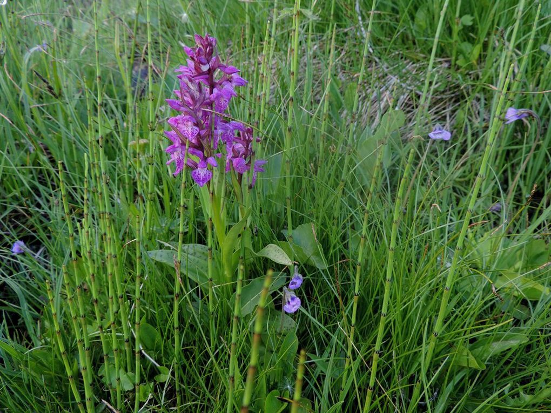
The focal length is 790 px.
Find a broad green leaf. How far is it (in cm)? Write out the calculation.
Location: (233, 239)
Opposite edges: (223, 265), (249, 208)
Span in pixels = sqrt((249 - 223)**2 + (265 - 208)**2) = 63 px
True span ~ 3.6 cm
Distance = focal length * true span / span in pixels = 790 * 3.6 / 63 = 45.1 cm
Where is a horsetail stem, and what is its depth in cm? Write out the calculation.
Location: (358, 268)
Opposite edges: (341, 400), (381, 146)
Span in pixels = sqrt((381 - 341)**2 + (400 - 146)**2) = 257 px
True span ~ 13.0 cm
Distance = focal length * true span / span in pixels = 790 * 13.0 / 257 = 40.0 cm
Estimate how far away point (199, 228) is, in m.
0.532
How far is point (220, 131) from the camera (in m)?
0.440
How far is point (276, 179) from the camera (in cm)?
51.2
